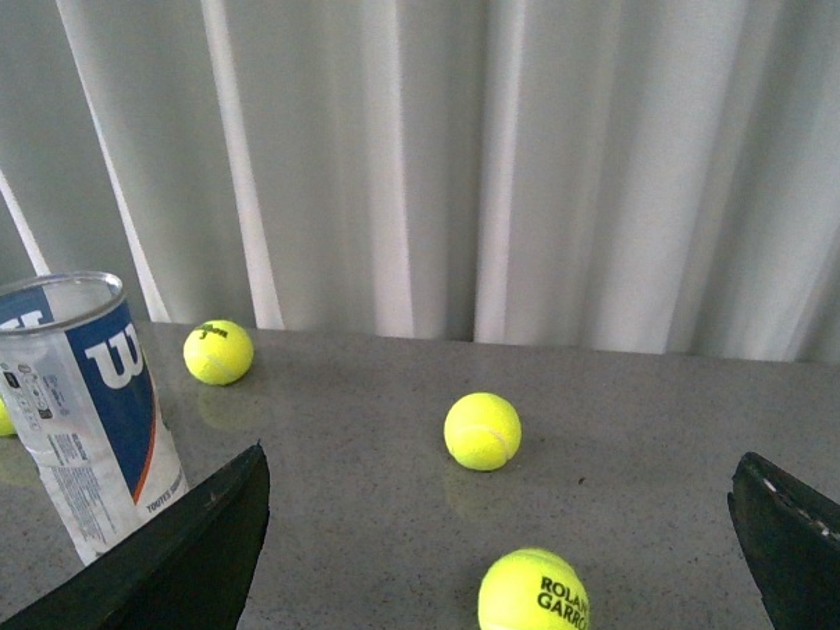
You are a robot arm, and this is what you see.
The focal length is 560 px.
Checking alignment with the can: does the arm go left or right? Tell me briefly.
=> Going by the photo, left.
Along the gripper's pointing direction, how far is the fingertip plane from the can? Tell me briefly.
=> 15.9 cm more.
